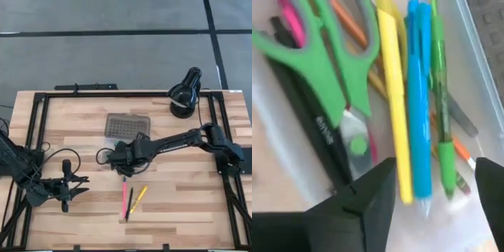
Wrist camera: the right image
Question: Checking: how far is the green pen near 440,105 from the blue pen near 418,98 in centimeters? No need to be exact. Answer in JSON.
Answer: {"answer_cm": 2}

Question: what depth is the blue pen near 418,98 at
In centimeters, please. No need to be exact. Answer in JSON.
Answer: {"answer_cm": 15}

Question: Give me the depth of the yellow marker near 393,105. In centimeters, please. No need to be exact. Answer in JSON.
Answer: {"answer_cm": 15}

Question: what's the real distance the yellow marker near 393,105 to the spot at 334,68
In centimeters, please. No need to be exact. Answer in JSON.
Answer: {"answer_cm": 4}

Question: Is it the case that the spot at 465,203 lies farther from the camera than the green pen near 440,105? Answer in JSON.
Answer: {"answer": true}

